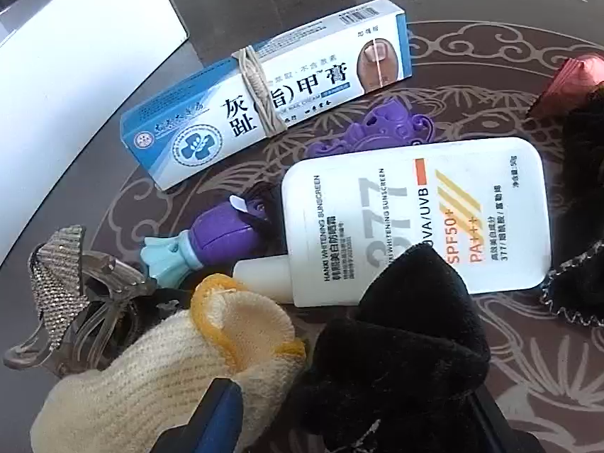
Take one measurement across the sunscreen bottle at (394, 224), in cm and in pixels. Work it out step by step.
Real size ≈ 8.7 cm
Endpoints: (285, 234), (550, 210)
Size in pixels = √((550 - 285)² + (234 - 210)²) = 266 px
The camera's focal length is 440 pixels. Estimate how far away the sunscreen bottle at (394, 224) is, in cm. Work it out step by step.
Depth = focal length · real size / size in pixels = 440 · 8.7 / 266 = 14.4 cm
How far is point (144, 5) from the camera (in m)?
0.255
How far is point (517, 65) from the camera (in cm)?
20.1
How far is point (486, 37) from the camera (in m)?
0.218
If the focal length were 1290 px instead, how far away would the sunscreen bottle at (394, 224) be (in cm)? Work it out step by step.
Depth = focal length · real size / size in pixels = 1290 · 8.7 / 266 = 42.2 cm
